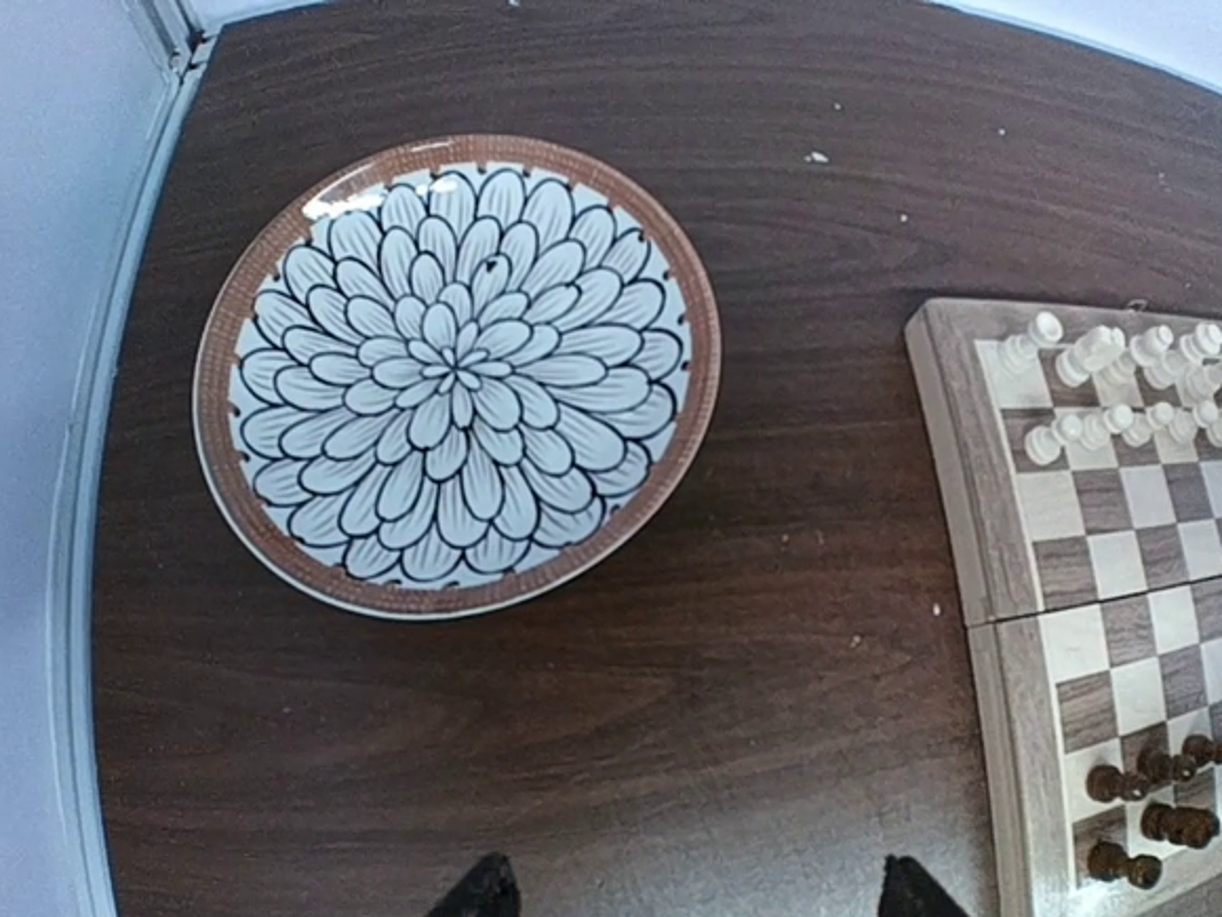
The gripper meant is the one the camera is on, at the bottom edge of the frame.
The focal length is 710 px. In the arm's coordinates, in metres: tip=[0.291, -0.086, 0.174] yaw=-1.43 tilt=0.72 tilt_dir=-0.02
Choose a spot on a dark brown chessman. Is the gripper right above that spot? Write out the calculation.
Dark brown chessman: at (1107, 863)
Where the gripper would land: (639, 793)
Offset right in the picture ≈ 0.186 m
Offset up in the picture ≈ -0.041 m
Picture right, in the arm's axes = (cos(yaw), sin(yaw)) = (cos(-1.43), sin(-1.43)) = (0.140, -0.990)
Picture up, in the arm's axes = (-sin(yaw), cos(yaw)) = (0.990, 0.140)
Move = offset right × picture right + offset up × picture up = 0.186 × (0.140, -0.990) + (-0.041) × (0.990, 0.140) = (-0.015, -0.190) m
New position = tip + move = (0.291, -0.086) + (-0.015, -0.190) = (0.276, -0.276) m
Distance to move = √((-0.015)² + (-0.190)²) = 0.191 m
Lined up (within 0.02 m)? 0.191 ≥ 0.02, so no
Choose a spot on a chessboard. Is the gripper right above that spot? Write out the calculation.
Chessboard: at (1153, 595)
Where the gripper would land: (639, 793)
Offset right in the picture ≈ 0.225 m
Offset up in the picture ≈ 0.072 m
Picture right, in the arm's axes = (cos(yaw), sin(yaw)) = (cos(-1.43), sin(-1.43)) = (0.140, -0.990)
Picture up, in the arm's axes = (-sin(yaw), cos(yaw)) = (0.990, 0.140)
Move = offset right × picture right + offset up × picture up = 0.225 × (0.140, -0.990) + 0.072 × (0.990, 0.140) = (0.103, -0.213) m
New position = tip + move = (0.291, -0.086) + (0.103, -0.213) = (0.394, -0.299) m
Distance to move = √(0.103² + (-0.213)²) = 0.237 m
Lined up (within 0.02 m)? 0.237 ≥ 0.02, so no
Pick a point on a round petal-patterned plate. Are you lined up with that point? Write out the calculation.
Round petal-patterned plate: at (460, 357)
Where the gripper would land: (639, 793)
Offset right in the picture ≈ -0.077 m
Offset up in the picture ≈ 0.167 m
Picture right, in the arm's axes = (cos(yaw), sin(yaw)) = (cos(-1.43), sin(-1.43)) = (0.140, -0.990)
Picture up, in the arm's axes = (-sin(yaw), cos(yaw)) = (0.990, 0.140)
Move = offset right × picture right + offset up × picture up = -0.077 × (0.140, -0.990) + 0.167 × (0.990, 0.140) = (0.155, 0.100) m
New position = tip + move = (0.291, -0.086) + (0.155, 0.100) = (0.446, 0.014) m
Distance to move = √(0.155² + 0.100²) = 0.184 m
Lined up (within 0.02 m)? 0.184 ≥ 0.02, so no
